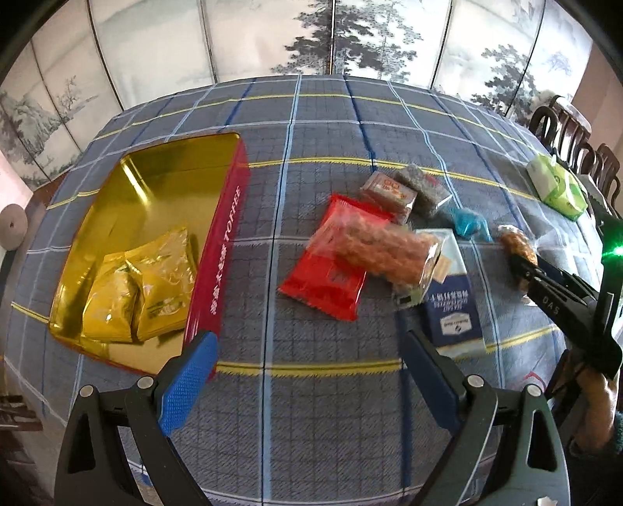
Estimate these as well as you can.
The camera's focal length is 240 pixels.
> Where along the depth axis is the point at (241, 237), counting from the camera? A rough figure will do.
21 cm
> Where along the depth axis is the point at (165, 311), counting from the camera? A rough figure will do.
16 cm
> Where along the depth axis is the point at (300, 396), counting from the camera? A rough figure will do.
15 cm
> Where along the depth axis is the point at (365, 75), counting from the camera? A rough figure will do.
75 cm
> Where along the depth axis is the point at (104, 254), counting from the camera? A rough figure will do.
20 cm
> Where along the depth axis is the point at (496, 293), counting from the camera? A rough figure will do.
19 cm
